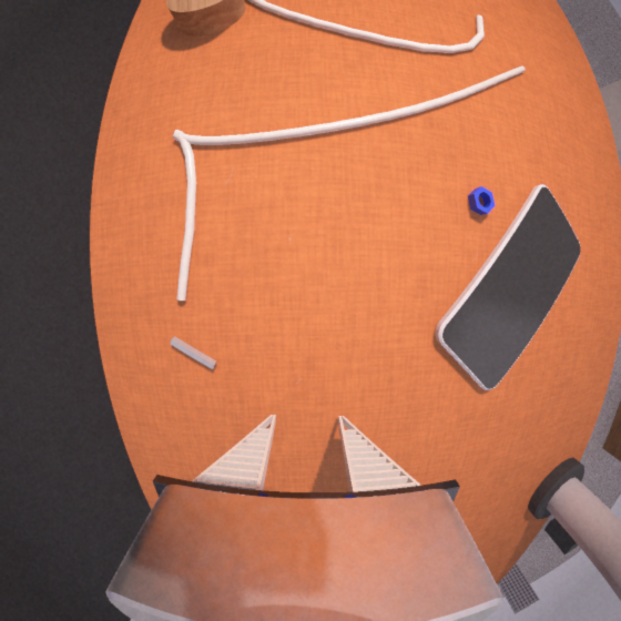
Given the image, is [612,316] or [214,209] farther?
[612,316]

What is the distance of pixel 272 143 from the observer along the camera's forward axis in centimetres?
14.9

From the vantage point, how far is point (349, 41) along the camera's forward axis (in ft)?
0.44

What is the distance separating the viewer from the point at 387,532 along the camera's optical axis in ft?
0.24

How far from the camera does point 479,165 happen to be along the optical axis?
154 millimetres

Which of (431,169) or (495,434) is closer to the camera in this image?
(431,169)

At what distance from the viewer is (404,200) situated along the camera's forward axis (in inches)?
6.20

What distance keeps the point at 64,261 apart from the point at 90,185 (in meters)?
0.19

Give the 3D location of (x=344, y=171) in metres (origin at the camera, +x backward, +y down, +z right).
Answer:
(-0.153, -0.082, 0.020)

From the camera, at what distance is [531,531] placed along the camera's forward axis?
237 millimetres

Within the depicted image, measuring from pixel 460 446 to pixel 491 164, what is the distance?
21.7 cm

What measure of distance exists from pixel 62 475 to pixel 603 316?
860 mm

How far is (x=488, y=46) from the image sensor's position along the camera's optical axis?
133 millimetres

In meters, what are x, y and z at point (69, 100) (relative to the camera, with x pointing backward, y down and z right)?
(-0.312, -0.430, -0.494)

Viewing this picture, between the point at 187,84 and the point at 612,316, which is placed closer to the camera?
the point at 187,84

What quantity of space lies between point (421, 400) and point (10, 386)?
57.1 cm

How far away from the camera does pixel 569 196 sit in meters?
0.16
